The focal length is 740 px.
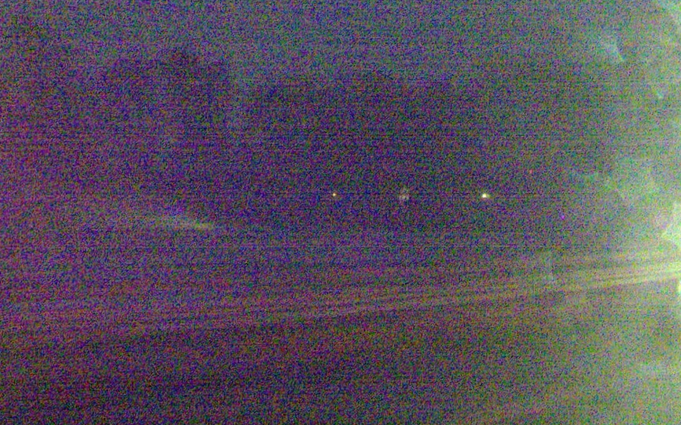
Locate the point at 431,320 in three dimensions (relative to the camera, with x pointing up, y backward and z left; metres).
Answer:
(-1.27, -8.96, -1.13)

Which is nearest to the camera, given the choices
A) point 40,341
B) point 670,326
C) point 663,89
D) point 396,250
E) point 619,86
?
point 40,341

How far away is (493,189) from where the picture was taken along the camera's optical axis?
62.0ft

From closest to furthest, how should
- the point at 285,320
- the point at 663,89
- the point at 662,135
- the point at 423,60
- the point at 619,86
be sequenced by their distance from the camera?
the point at 423,60, the point at 285,320, the point at 619,86, the point at 663,89, the point at 662,135

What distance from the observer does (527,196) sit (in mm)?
19148

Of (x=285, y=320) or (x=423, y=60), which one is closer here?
(x=423, y=60)

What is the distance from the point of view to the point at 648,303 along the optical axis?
1113 centimetres

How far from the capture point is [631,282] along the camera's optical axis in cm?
1208

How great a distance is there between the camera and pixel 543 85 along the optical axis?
2041 cm

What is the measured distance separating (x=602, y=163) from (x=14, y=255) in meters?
43.2

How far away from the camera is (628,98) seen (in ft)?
65.4

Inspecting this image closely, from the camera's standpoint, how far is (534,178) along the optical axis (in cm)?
2007

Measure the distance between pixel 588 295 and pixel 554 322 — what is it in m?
1.12

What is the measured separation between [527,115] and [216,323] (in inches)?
552

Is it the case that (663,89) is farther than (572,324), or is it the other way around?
(663,89)

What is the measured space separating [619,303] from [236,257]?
4329 cm

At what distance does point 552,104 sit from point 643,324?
460 inches

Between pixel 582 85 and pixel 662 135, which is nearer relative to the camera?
pixel 582 85

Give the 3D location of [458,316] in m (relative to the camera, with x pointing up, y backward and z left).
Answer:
(-1.27, -9.16, -1.50)

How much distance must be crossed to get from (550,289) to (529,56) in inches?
495

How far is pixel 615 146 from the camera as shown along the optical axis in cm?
1899

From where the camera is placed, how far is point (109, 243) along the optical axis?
62.7 metres

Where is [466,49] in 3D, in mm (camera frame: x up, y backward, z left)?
(474, -2192, -385)
